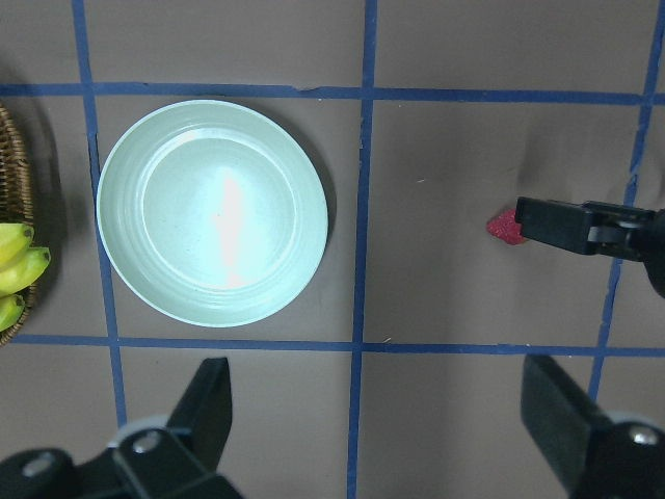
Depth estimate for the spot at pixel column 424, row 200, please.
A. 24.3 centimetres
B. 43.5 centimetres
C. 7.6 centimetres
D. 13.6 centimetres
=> B
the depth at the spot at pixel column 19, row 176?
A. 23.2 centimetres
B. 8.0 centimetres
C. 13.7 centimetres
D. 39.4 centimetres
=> D
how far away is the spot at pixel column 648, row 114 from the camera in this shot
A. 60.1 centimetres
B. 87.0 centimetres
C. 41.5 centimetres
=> C
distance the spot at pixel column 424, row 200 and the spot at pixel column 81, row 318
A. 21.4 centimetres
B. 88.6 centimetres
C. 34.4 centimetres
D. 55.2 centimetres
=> C
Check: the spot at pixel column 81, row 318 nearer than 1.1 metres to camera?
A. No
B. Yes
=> B
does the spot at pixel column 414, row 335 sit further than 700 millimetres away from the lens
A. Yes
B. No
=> B
